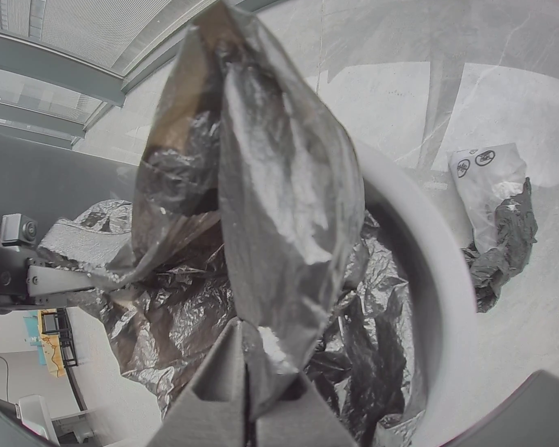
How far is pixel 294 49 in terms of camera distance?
35.5 cm

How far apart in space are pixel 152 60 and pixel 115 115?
58.7 cm

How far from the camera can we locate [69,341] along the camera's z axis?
1740 millimetres

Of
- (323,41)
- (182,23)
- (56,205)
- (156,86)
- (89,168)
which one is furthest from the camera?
(156,86)

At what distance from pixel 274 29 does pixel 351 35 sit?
0.678 feet

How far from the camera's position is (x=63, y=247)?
103 mm

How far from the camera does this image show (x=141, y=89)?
0.746 m

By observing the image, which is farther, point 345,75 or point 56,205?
point 345,75

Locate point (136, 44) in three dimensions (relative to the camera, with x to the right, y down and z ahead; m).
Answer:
(-0.594, -0.779, 0.588)

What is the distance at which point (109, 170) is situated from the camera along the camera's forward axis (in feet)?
0.956

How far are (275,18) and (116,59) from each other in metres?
0.904

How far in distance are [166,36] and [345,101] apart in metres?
0.812

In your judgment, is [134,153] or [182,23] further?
[134,153]

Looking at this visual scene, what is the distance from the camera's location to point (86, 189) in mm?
233

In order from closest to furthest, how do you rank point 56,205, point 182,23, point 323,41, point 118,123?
point 56,205, point 323,41, point 182,23, point 118,123

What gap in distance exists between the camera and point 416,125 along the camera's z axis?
0.843 feet

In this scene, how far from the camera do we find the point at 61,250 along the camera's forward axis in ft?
0.332

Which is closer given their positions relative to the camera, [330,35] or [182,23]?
[330,35]

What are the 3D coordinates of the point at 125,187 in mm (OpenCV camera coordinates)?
(-263, -60, 298)

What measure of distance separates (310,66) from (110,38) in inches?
36.31

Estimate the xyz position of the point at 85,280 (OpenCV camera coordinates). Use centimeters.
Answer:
(-15.5, 5.0, 12.5)

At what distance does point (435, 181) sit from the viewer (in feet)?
0.812

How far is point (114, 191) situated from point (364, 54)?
0.483 metres
